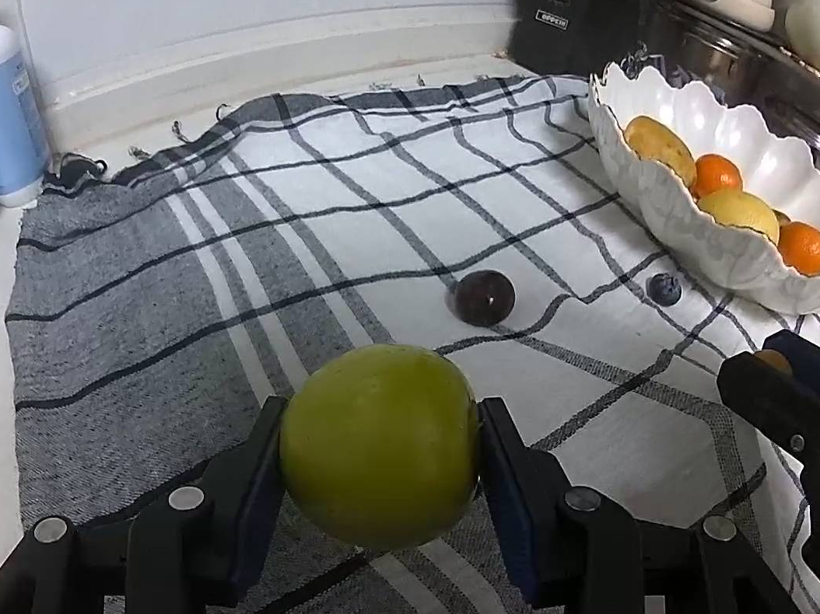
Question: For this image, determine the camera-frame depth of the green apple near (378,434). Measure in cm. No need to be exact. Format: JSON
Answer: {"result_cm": 9}

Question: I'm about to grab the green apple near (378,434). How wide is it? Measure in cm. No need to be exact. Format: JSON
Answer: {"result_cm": 4}

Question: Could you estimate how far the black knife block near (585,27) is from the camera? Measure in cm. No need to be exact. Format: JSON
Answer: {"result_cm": 43}

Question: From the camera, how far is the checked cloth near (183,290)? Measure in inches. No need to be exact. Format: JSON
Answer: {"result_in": 9}

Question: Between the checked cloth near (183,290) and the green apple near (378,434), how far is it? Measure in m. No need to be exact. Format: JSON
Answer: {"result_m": 0.18}

